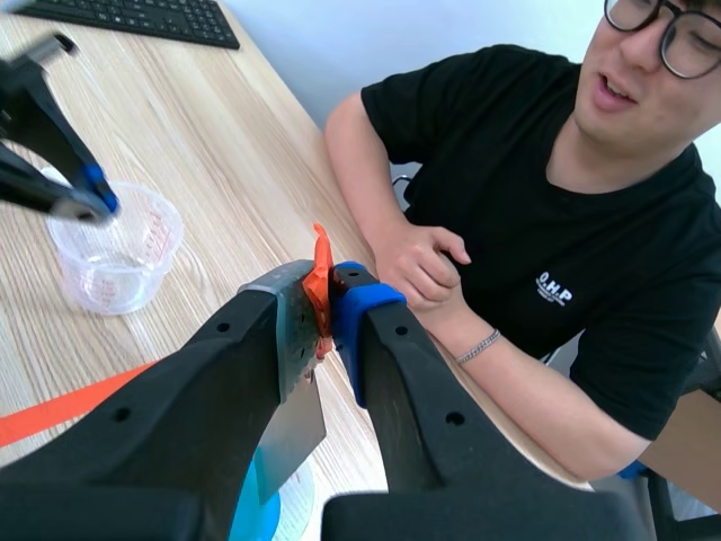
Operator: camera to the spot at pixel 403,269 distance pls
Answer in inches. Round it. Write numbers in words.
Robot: Twenty inches
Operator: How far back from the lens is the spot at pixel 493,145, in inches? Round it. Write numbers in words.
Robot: Twenty-three inches
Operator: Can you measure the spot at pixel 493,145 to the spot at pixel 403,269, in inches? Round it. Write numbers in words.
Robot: Nine inches
